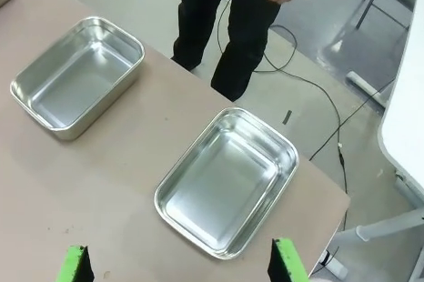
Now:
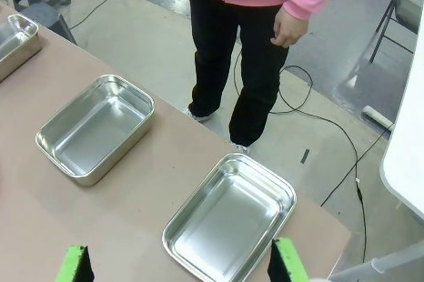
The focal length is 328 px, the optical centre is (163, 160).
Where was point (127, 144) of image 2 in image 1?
[114, 93]
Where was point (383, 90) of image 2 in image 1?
[368, 57]
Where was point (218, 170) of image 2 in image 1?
[214, 126]
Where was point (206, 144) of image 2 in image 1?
[200, 96]
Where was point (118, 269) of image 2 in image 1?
[103, 234]
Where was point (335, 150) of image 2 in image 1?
[317, 113]
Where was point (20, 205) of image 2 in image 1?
out of view
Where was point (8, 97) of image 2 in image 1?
out of view
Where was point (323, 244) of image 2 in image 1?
[323, 209]
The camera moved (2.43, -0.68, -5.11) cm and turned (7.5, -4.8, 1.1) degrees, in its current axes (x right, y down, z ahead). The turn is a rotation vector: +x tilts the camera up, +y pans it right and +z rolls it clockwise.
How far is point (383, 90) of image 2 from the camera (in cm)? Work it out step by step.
Same point in image 1: (368, 57)
Lens distortion: too large to triangulate
Estimated depth ≈ 172.2 cm
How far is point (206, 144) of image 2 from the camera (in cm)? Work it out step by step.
Same point in image 1: (200, 96)
Lens distortion: small
Without the rotation = (200, 96) rotated by (-7.5, 4.8, -1.1) degrees = (226, 138)
Parallax in x = 226 - 206 = 20 px
Pixels from centre = 226 - 163 = 63 px
Depth = (focal length × move right - pixels from centre × move ahead) / parallax = (328 × 2.43 - 63 × (-5.11)) / 20 = (797.04 - (-321.93)) / 20 = 1118.97 / 20 = 55.9 cm
